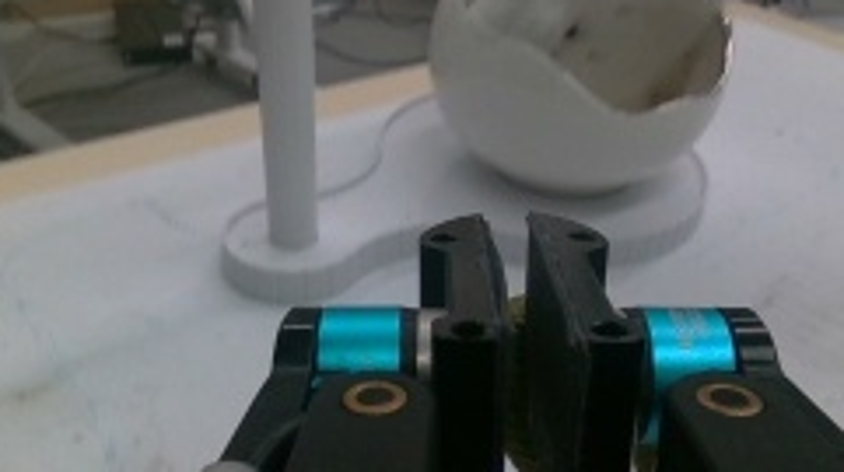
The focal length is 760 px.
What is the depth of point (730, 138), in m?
0.457
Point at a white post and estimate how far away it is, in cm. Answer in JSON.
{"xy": [295, 215], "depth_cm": 30.2}
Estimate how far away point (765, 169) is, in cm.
42.6
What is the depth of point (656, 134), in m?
0.316
